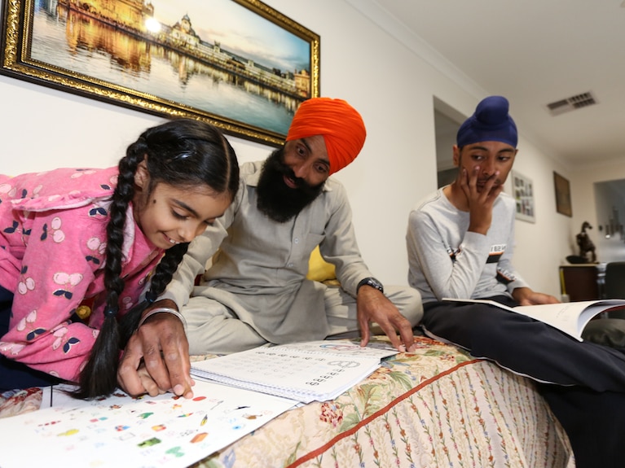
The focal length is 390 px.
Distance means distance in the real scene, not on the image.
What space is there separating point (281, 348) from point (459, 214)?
2.65ft

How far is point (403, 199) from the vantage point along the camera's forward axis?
93.8 inches

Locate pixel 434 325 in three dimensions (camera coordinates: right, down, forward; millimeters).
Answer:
(336, 252, 1076)

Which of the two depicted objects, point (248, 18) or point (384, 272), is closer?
point (248, 18)

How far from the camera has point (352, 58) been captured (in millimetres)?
2082

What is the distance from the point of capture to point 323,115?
1158 millimetres

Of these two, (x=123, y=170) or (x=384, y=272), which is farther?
(x=384, y=272)

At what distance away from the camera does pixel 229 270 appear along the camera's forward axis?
118 cm

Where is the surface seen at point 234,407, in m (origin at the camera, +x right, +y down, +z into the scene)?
(-0.10, 0.23, 0.51)

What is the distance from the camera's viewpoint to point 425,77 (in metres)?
2.69

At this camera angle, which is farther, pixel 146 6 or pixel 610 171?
pixel 610 171

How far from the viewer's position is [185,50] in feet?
4.43

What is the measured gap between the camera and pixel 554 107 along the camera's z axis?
365 centimetres

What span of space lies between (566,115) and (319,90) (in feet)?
10.4

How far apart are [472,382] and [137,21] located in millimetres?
1392

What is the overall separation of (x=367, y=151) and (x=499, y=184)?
939mm

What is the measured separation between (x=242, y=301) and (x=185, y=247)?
14.5 inches

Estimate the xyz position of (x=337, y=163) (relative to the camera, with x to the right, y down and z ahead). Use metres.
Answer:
(0.08, -0.22, 1.21)

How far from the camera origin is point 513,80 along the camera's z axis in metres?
3.16

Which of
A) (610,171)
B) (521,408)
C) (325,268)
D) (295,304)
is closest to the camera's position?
(521,408)

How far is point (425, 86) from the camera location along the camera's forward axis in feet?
8.79

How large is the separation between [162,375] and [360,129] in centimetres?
91

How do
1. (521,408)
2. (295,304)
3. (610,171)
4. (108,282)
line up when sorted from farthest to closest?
(610,171)
(295,304)
(521,408)
(108,282)
